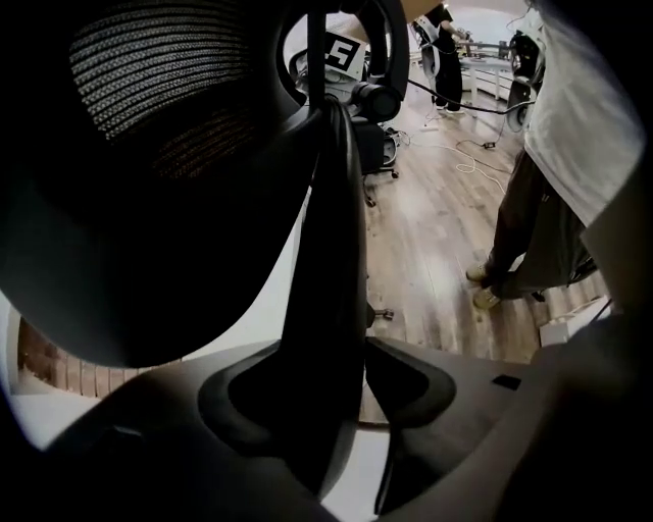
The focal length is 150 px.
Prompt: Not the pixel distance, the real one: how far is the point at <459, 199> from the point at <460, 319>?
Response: About 945 millimeters.

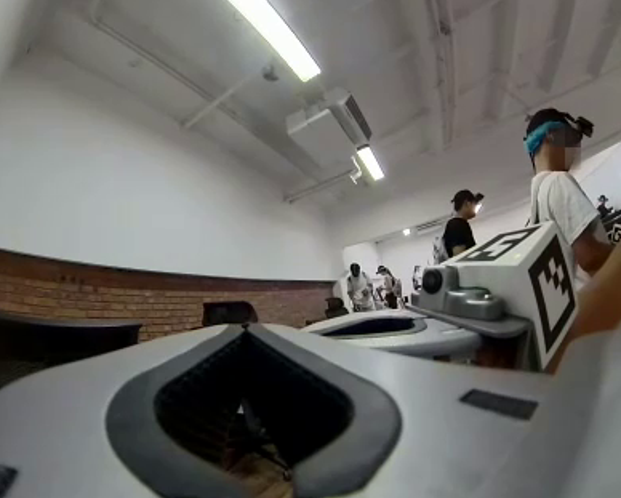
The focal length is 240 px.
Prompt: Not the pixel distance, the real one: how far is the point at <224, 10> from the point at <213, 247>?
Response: About 2387 millimeters.

